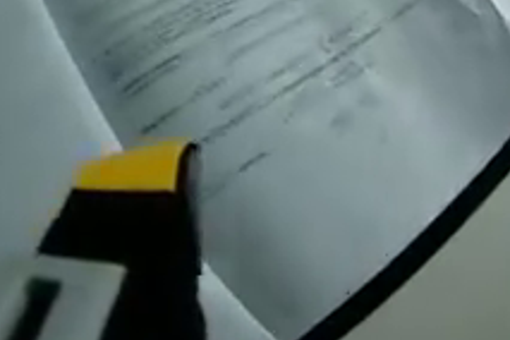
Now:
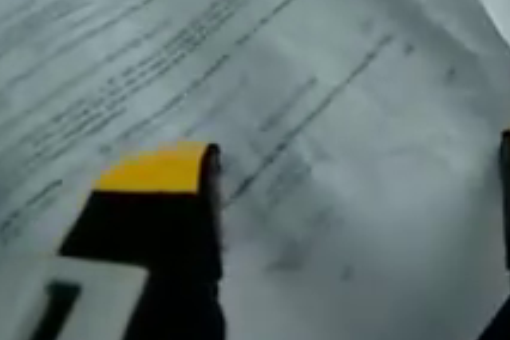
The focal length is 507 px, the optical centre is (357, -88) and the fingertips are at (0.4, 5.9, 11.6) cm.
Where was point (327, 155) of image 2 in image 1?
[374, 64]
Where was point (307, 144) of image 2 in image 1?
[361, 55]
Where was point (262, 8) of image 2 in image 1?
out of view
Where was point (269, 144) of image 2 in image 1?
[333, 50]
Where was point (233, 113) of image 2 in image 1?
[309, 25]
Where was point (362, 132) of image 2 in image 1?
[396, 57]
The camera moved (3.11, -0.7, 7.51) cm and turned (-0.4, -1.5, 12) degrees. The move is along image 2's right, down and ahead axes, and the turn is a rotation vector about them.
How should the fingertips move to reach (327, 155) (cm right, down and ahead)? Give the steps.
Same point in image 1: (374, 64)
Lens distortion: too large to triangulate
Depth: about 11.9 cm
Right of the camera: about -0.8 cm
Down from the camera: about 6.2 cm
Offset = (right, down, depth) - fingertips = (-0.8, 6.2, 11.9) - (0.4, 5.9, 11.6) = (-1.2, 0.3, 0.3) cm
Between the fingers? yes
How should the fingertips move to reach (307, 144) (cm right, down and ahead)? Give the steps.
Same point in image 1: (361, 55)
Lens distortion: too large to triangulate
Depth: about 12.1 cm
Right of the camera: about -1.3 cm
Down from the camera: about 6.0 cm
Offset = (right, down, depth) - fingertips = (-1.3, 6.0, 12.1) - (0.4, 5.9, 11.6) = (-1.7, 0.1, 0.5) cm
Between the fingers? maybe
